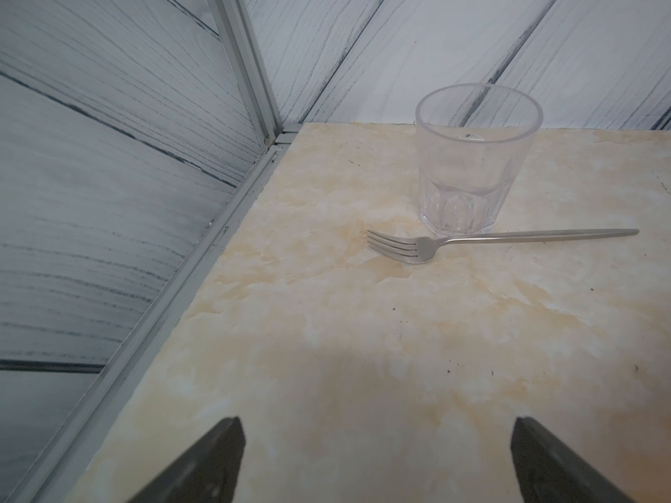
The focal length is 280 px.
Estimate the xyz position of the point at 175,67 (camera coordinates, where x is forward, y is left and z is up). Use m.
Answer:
(0.336, 0.172, 0.187)

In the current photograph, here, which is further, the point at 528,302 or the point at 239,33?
the point at 239,33

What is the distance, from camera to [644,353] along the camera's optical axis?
0.501ft

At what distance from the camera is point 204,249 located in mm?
292

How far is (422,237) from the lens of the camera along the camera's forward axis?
9.32 inches

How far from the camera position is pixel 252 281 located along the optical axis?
0.236 m

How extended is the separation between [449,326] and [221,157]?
0.354 m

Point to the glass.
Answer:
(477, 161)

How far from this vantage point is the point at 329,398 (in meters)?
0.166

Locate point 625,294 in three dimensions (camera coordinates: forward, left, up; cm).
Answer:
(17.8, -20.6, -2.8)

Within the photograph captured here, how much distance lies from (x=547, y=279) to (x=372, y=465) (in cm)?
17.2

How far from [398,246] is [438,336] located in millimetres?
80

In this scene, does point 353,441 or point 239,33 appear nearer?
point 353,441

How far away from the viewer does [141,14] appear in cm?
30.3

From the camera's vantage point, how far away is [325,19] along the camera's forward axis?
359mm

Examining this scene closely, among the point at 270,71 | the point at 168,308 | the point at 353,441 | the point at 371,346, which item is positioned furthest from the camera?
the point at 270,71

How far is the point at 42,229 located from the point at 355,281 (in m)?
0.241

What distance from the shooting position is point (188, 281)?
0.266 m
